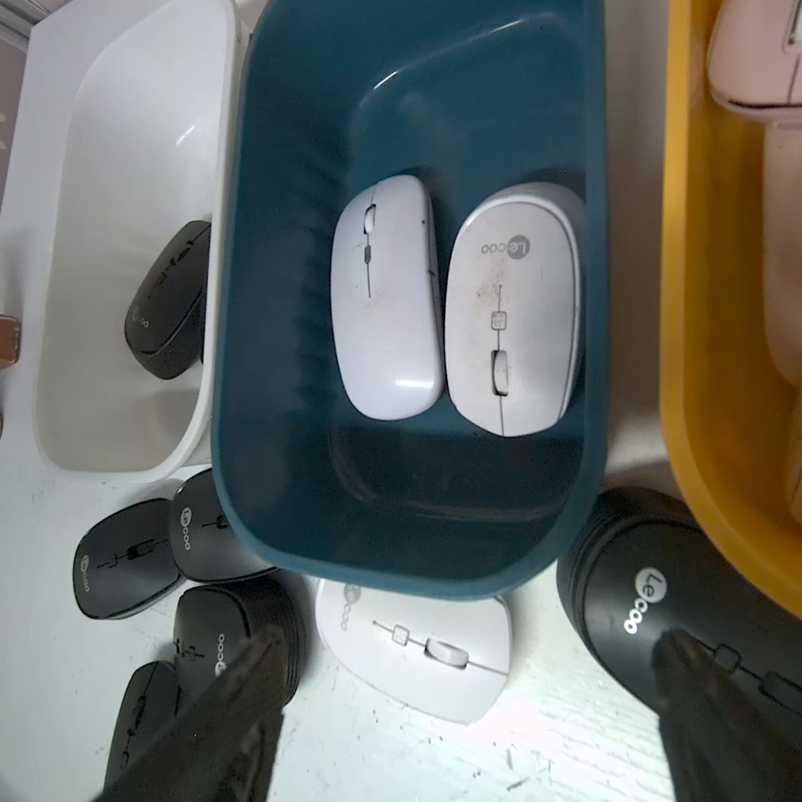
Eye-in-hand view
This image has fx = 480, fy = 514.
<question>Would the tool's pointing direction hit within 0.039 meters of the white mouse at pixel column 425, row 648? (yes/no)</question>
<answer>No</answer>
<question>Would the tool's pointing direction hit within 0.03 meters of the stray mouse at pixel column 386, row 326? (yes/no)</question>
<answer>No</answer>
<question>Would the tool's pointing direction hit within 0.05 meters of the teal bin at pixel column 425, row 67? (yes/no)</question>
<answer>No</answer>
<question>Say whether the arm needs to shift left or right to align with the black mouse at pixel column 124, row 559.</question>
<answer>Confirmed: left.</answer>
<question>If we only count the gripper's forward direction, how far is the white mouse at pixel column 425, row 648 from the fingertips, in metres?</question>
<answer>0.064 meters from the fingertips.</answer>
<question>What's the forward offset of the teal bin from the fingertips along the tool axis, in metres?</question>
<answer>The teal bin: 0.229 meters.</answer>
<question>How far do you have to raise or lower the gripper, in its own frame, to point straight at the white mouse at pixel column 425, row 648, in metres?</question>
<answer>It's 0.087 meters down in the gripper's frame.</answer>
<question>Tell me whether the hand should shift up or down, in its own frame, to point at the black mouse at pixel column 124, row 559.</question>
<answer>You'd move down.</answer>
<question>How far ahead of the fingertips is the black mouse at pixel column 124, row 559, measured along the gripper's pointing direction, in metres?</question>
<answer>The black mouse at pixel column 124, row 559: 0.150 meters.</answer>
